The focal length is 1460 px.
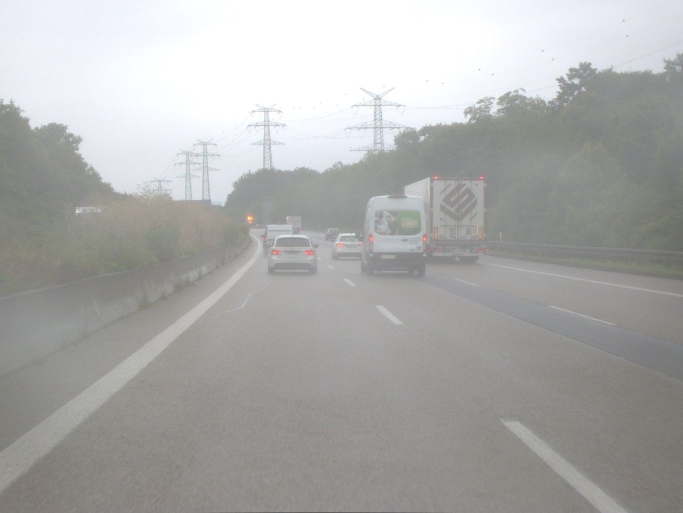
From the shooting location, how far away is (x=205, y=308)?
2800 centimetres

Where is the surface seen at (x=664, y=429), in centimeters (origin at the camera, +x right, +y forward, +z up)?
(251, 1142, -133)

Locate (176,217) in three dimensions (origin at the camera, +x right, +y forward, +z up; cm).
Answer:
(-457, 4036, 107)

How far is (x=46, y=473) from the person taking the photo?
9.23 metres

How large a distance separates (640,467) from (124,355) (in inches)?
360

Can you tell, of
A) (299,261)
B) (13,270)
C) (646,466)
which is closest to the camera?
(646,466)

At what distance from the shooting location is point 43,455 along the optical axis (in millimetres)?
9820

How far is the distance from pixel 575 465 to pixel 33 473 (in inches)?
139

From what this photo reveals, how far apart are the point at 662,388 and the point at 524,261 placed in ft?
172

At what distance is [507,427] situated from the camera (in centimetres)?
1145

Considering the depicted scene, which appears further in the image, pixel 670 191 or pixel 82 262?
pixel 670 191

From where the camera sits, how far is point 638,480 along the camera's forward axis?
906 cm

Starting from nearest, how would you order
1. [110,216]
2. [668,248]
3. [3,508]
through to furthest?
[3,508]
[110,216]
[668,248]

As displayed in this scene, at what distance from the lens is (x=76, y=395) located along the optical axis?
516 inches

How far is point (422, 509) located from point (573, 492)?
3.67 ft

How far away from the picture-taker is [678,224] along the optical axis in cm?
6419

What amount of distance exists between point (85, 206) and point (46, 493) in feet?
77.0

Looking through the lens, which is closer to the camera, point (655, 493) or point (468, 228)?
point (655, 493)

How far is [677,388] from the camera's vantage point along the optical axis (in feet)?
47.5

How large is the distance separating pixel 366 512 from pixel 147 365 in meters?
8.97

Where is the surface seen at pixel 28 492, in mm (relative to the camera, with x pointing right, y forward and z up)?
(-1829, 8526, -1369)

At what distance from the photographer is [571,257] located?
216 feet

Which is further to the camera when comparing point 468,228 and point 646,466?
point 468,228
